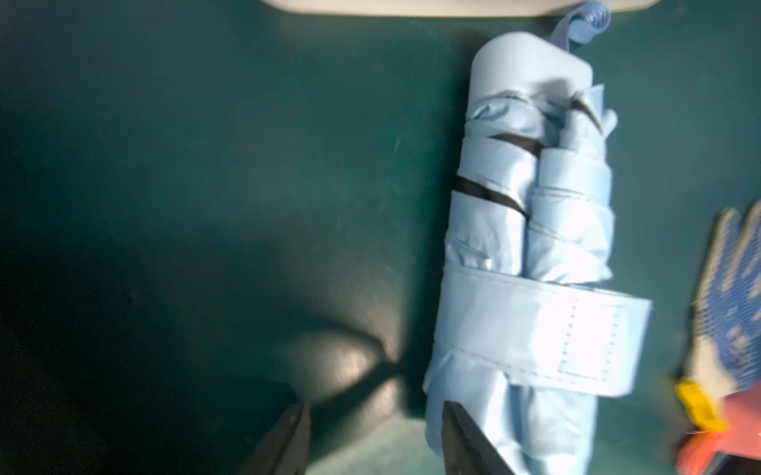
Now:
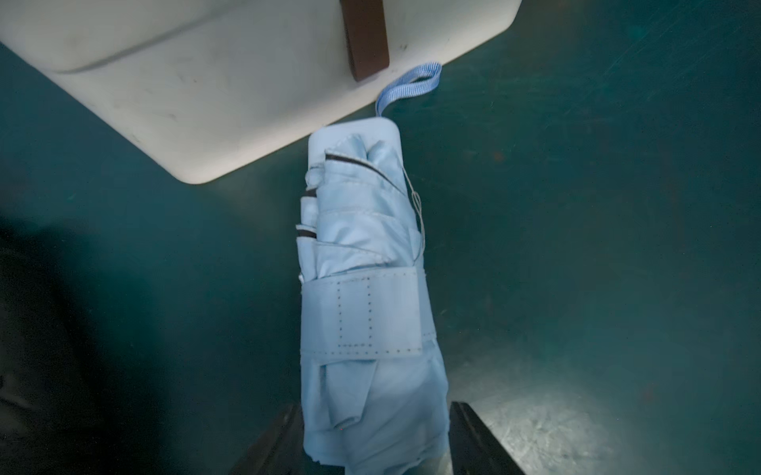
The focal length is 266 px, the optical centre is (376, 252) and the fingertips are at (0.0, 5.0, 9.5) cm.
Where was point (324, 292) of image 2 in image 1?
[548, 302]
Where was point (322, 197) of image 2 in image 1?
[559, 166]
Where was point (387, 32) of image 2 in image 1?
out of view
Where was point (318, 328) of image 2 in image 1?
[523, 340]
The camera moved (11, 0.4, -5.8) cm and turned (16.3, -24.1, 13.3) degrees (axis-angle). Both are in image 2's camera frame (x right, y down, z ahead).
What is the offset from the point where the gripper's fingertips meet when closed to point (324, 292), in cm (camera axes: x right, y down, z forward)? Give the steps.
Match in image 1: (548, 302)
Lens distortion: small
With the camera's turn undone = (548, 302) rotated by (-16.3, 24.1, -13.3) degrees = (853, 352)
Shift in x = 853 - 324 = 529 px
Pixels from centre = 853 - 376 = 477 px
Depth = (focal length × move right - pixels from centre × move ahead) / shift = (266 × 11 - 477 × (-5.8)) / 529 = (2926 - (-2766.6)) / 529 = 5692.6 / 529 = 10.8 cm
Right of the camera = (x - centre x) × depth / focal length = (324 - 376) × 10.8 / 266 = -2.1 cm
Down from the camera = (y - centre y) × depth / focal length = (292 - 252) × 10.8 / 266 = 1.6 cm
From the fingertips = (right, down, depth) - fingertips = (-2.1, 1.6, 10.8) - (0.0, 5.0, 9.5) = (-2.1, -3.4, 1.3) cm
Would closing now pinch that exact spot? no
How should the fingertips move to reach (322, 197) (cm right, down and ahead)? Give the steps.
Match in image 1: (559, 166)
Lens distortion: small
With the camera's turn undone = (559, 166) rotated by (-16.3, 24.1, -13.3) degrees = (739, 152)
Shift in x = 739 - 322 = 417 px
Pixels from centre = 739 - 376 = 363 px
Depth = (focal length × move right - pixels from centre × move ahead) / shift = (266 × 11 - 363 × (-5.8)) / 417 = (2926 - (-2105.4)) / 417 = 5031.4 / 417 = 12.1 cm
Right of the camera ≈ -2.5 cm
Down from the camera ≈ -2.3 cm
From the fingertips = (right, down, depth) - fingertips = (-2.5, -2.3, 12.1) - (0.0, 5.0, 9.5) = (-2.5, -7.3, 2.6) cm
Would closing now pinch that exact spot? no
